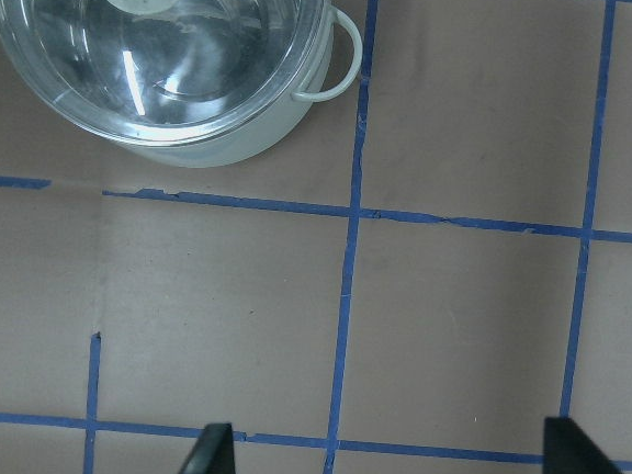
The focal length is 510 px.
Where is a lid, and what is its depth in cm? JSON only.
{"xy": [151, 65], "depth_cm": 43.1}
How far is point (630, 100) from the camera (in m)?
0.512
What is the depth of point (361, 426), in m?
0.526
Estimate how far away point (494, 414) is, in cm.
52.9
